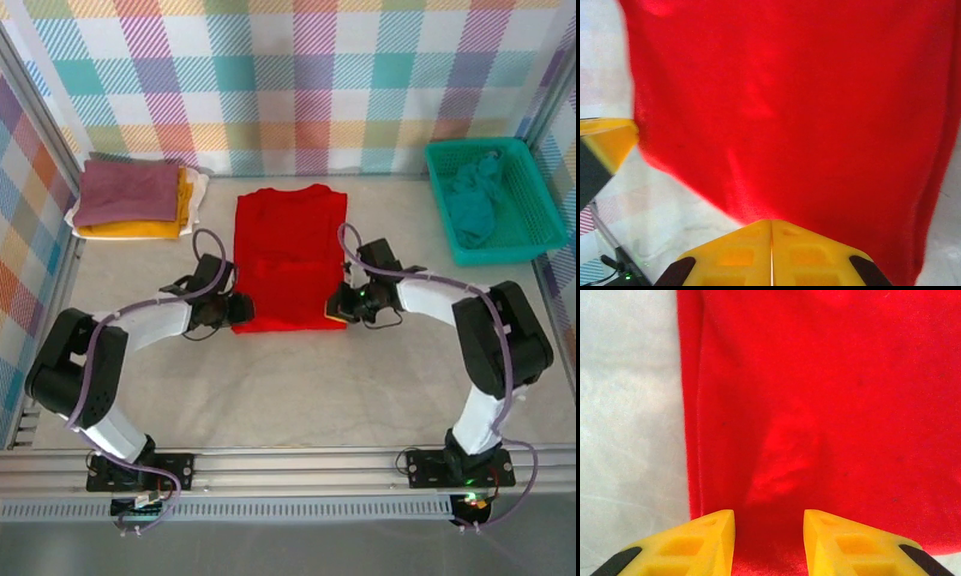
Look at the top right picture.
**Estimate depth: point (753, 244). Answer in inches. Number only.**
2.8

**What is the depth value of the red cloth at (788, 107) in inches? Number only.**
5.2

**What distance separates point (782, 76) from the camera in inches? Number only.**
5.1

